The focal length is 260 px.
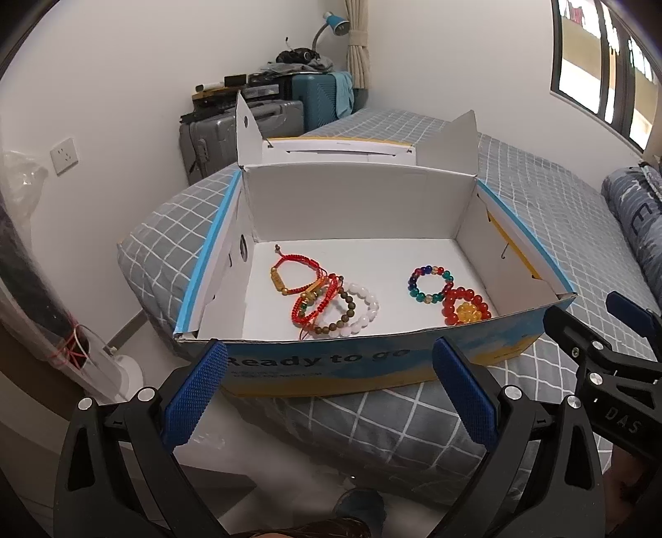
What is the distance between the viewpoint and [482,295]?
307mm

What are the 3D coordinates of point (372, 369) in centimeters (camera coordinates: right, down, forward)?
(3.0, 7.4, 17.5)

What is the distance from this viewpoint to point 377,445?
0.207 metres

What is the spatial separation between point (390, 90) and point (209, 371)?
57.41 inches

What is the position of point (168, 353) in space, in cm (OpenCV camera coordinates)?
(-60.9, 31.6, 78.1)

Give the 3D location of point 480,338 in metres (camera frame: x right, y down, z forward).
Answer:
(0.115, 0.053, 0.168)

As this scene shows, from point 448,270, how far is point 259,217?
0.275 meters

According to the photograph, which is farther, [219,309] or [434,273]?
[434,273]

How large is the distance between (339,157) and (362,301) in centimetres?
34.9

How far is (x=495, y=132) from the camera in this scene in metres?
0.941

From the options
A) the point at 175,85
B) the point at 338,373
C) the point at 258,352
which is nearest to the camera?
the point at 258,352

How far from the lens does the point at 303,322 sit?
25.9 centimetres

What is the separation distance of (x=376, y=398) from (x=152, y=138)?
3.164 feet

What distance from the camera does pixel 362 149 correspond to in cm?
51.0

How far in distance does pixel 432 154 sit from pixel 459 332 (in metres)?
0.426

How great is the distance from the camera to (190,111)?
2.313 feet

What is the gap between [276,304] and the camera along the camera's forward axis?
28.7 cm

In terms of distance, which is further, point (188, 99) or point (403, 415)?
point (188, 99)

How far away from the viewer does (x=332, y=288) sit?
26.8cm

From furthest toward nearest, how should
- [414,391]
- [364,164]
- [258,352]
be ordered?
[364,164]
[414,391]
[258,352]

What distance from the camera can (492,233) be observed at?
29.5 centimetres

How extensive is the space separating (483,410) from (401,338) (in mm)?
79

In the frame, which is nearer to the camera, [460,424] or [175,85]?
[460,424]
